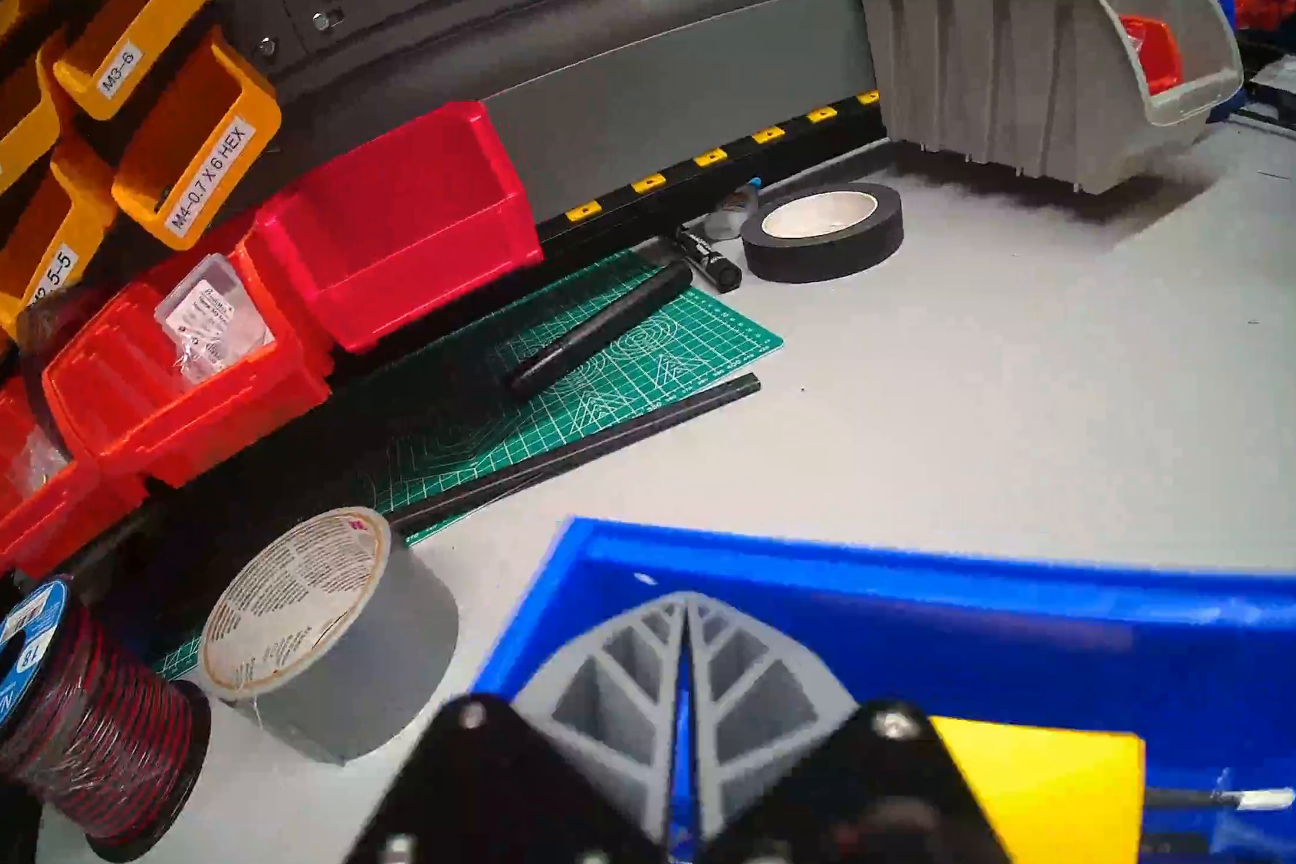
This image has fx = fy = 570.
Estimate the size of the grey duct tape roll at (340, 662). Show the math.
True size ~ 7.7 cm
Edges: (256, 721), (412, 553)
Apparent size = sqrt((412 - 256)**2 + (721 - 553)**2) = 229 px
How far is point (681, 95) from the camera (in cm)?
36.4
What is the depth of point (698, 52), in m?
0.35
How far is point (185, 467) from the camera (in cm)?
21.2
